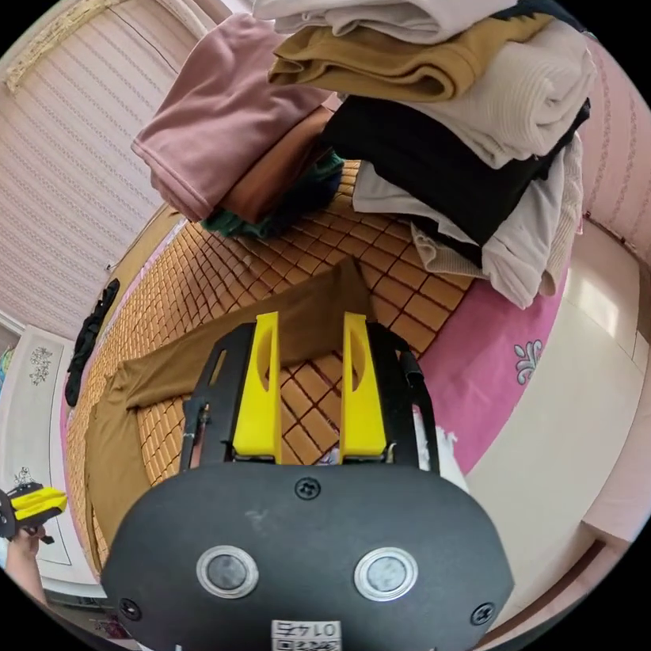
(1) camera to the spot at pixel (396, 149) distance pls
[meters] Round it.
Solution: The spot at pixel (396, 149) sits about 0.15 m away.
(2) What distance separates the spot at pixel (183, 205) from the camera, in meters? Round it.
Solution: Depth: 0.22 m.
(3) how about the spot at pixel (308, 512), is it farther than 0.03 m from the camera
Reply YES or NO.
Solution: YES
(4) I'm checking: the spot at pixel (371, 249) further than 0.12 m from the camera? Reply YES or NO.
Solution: YES
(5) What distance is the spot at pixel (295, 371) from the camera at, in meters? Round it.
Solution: It's roughly 0.24 m from the lens.
